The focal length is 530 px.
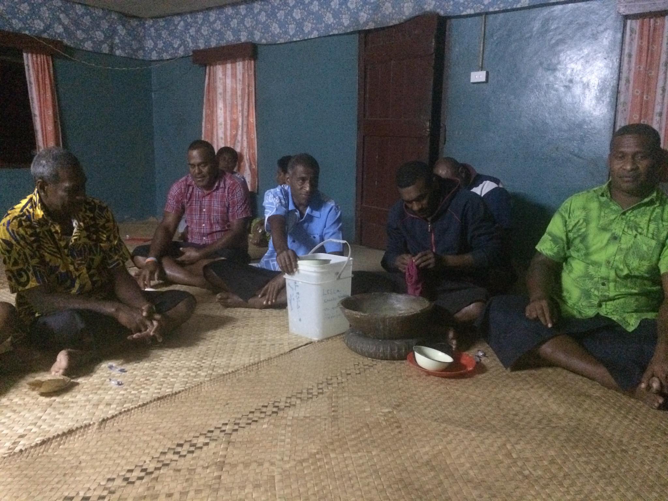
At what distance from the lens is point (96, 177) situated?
6.54 metres

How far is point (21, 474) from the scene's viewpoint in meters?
1.51

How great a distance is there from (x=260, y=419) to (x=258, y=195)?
4.71 metres

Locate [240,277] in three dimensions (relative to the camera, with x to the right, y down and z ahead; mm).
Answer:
(-556, 159, 3166)

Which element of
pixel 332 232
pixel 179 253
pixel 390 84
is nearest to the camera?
pixel 332 232

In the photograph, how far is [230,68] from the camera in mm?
6199

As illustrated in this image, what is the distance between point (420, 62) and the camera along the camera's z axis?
450 centimetres

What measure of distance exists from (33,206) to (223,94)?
179 inches

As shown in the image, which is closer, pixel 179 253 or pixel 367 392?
pixel 367 392

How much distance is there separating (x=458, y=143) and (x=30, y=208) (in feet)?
11.2

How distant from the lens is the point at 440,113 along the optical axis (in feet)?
15.1

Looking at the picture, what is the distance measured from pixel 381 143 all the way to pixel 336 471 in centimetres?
384

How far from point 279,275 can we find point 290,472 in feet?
5.48

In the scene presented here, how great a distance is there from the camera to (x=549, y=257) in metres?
2.35

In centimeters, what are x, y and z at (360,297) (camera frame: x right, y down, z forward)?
(13, 23, 260)

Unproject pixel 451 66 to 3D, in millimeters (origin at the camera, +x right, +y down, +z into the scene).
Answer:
(991, -1553, 4480)

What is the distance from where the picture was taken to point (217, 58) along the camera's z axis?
20.2 ft

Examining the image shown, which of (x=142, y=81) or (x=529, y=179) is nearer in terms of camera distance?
(x=529, y=179)

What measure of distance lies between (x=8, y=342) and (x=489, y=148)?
3605 mm

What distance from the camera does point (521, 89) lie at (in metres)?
4.10

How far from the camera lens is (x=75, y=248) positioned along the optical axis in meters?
2.28

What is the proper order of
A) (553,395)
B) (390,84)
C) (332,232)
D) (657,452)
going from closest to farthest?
1. (657,452)
2. (553,395)
3. (332,232)
4. (390,84)
